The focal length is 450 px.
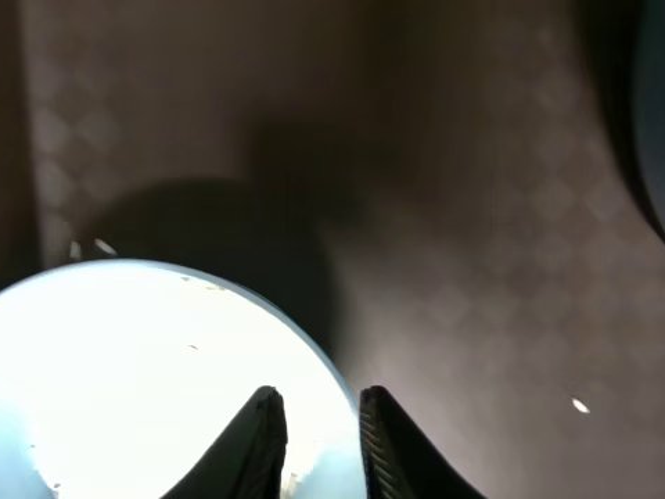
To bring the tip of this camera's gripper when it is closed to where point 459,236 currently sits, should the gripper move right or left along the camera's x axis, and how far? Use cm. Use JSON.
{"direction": "right", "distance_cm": 4.7}

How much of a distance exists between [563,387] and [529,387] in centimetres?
1.2

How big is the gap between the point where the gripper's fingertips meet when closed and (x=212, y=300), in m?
0.06

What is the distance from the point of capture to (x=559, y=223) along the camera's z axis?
153 millimetres

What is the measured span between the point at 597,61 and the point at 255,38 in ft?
0.36

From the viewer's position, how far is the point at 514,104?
5.82 inches

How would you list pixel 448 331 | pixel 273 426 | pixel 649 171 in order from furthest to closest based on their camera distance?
1. pixel 448 331
2. pixel 649 171
3. pixel 273 426

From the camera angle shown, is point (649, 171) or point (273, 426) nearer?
point (273, 426)

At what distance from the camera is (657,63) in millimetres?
118

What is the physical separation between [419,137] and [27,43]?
13.1 centimetres

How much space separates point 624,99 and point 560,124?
0.072 feet

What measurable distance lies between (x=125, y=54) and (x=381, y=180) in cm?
9.3

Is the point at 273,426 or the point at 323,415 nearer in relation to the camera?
the point at 273,426

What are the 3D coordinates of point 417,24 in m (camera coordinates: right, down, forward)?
(0.027, -0.072, 0.144)

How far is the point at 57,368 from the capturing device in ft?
0.43

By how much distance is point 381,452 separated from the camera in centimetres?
7.1

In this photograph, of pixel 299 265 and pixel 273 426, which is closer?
pixel 273 426

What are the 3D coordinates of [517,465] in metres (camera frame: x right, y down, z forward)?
(0.066, 0.077, 0.162)

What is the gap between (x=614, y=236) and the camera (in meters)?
0.15

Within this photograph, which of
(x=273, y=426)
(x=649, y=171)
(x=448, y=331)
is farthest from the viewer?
(x=448, y=331)

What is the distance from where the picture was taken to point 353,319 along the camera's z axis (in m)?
0.15

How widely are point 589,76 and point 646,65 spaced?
0.02 m

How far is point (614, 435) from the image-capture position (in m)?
0.16

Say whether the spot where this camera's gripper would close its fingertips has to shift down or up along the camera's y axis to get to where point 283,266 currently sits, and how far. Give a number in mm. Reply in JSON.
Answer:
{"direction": "up", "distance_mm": 28}

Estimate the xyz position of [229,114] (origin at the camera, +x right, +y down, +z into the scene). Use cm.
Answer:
(-3.4, -4.4, 14.6)

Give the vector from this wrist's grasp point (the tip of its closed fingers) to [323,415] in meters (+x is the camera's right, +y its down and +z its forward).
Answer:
(0.001, 0.020, 0.050)

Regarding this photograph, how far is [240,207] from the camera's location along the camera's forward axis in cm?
14.9
